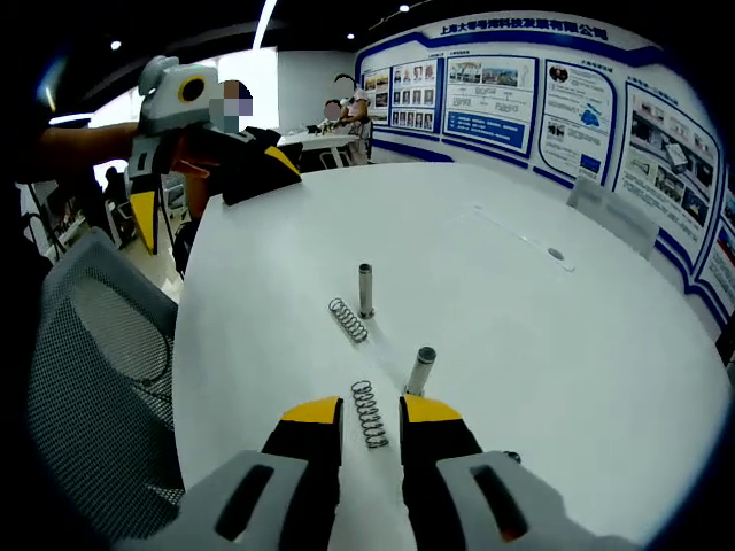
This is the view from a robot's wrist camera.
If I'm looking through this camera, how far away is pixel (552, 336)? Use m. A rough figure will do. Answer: ~0.21 meters.
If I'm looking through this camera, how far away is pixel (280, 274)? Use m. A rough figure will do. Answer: ~0.29 meters.
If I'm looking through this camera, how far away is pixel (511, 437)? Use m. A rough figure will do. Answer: ~0.14 meters.
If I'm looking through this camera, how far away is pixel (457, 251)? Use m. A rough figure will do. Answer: ~0.35 meters.
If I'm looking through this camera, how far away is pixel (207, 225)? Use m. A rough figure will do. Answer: ~0.43 meters.
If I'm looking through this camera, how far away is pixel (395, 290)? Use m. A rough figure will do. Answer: ~0.27 meters.
